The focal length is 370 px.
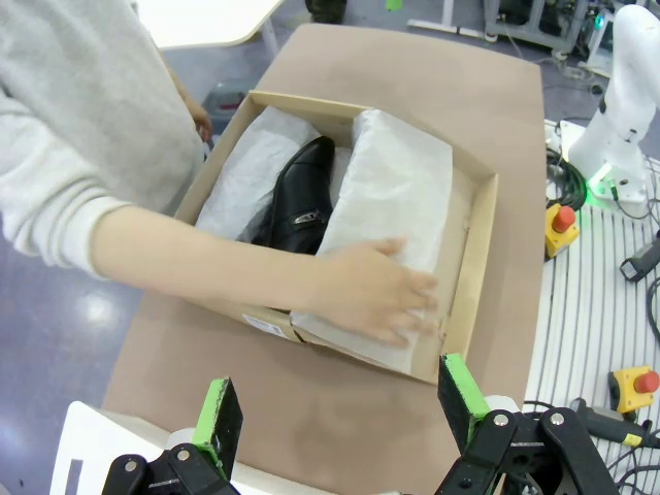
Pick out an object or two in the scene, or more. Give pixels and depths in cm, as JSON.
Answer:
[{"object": "shoe", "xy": [301, 197], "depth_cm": 46.5}]

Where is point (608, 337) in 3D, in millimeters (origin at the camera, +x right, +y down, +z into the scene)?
(488, 128, 539)

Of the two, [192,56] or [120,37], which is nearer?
[120,37]

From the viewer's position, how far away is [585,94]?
1.759 metres

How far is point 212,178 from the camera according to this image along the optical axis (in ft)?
1.682

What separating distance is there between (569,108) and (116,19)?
2.195 meters

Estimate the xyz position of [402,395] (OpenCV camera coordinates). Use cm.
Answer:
(8.4, 16.7, 45.9)

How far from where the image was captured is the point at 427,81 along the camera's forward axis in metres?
0.672

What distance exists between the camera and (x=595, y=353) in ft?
1.740

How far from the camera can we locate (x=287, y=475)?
42.9 centimetres

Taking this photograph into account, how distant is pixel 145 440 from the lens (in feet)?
1.080

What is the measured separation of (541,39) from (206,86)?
213.0 centimetres

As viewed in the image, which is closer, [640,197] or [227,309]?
[227,309]

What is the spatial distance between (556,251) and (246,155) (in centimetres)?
53.7

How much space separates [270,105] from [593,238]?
0.649m

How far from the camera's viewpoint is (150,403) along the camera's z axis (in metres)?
0.477

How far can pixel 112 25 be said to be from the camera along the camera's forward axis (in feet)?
1.178

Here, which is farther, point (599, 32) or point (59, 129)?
point (599, 32)
